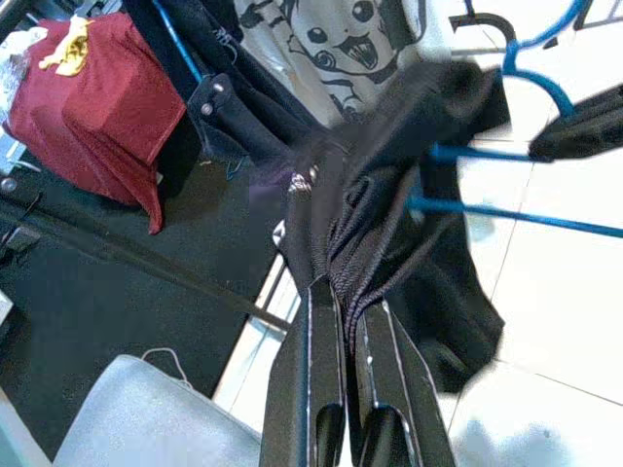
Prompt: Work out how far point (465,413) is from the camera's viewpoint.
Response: Point (465,413) has a depth from the camera of 32.1 in.

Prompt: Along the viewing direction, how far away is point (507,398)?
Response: The depth of point (507,398) is 31.1 in.

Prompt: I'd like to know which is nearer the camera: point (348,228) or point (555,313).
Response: Comparing point (348,228) and point (555,313), the smaller distance from the camera belongs to point (348,228).

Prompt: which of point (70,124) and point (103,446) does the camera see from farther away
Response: Of point (70,124) and point (103,446), the more remote from the camera is point (70,124).

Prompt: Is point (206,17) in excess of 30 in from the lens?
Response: no

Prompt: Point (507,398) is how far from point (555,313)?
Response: Point (555,313) and point (507,398) sit about 7.9 in from each other.

